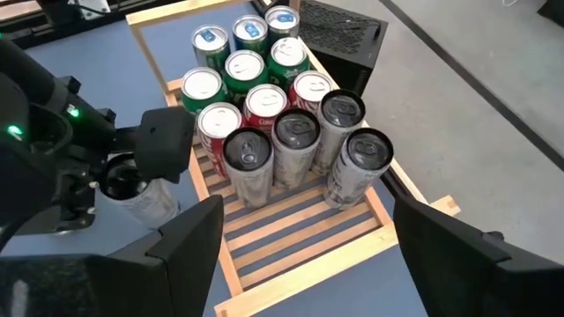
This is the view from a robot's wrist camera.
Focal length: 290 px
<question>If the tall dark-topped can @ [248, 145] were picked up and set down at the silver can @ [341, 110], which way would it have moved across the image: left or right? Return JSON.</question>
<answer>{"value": "right"}</answer>
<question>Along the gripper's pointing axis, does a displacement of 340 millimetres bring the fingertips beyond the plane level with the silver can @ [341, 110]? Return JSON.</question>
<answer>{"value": true}</answer>
